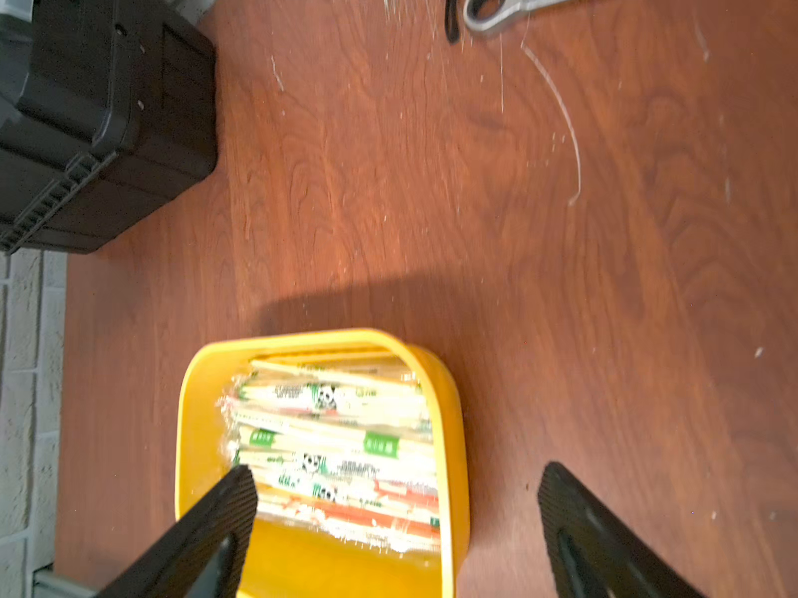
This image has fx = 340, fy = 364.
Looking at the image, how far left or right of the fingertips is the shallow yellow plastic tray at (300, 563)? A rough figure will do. Left by 8 cm
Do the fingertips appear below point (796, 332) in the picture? Yes
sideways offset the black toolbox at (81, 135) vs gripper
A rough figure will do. Left by 32 cm
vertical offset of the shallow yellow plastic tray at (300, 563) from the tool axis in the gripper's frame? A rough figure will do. Down by 19 cm
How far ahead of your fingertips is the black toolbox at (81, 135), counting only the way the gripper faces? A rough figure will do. About 29 cm
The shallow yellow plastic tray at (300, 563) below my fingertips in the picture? Yes
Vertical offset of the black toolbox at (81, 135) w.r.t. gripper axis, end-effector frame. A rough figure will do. Up by 7 cm
